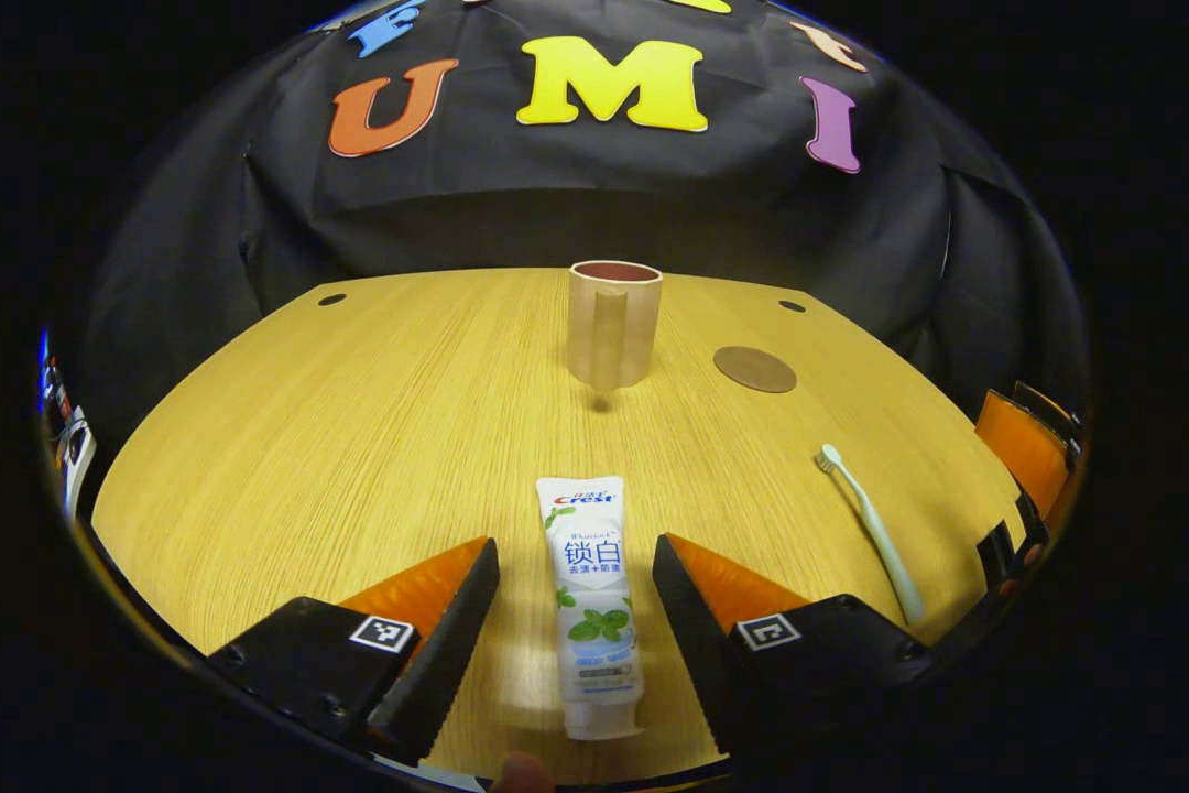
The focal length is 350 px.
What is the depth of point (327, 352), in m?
0.317
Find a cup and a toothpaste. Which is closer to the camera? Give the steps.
Cup: at (614, 288), depth ≈ 23.3 cm
Toothpaste: at (580, 502), depth ≈ 18.1 cm
Compare the depths: 18.1 < 23.3
Answer: toothpaste
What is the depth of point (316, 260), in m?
0.520
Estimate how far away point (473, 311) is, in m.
0.411
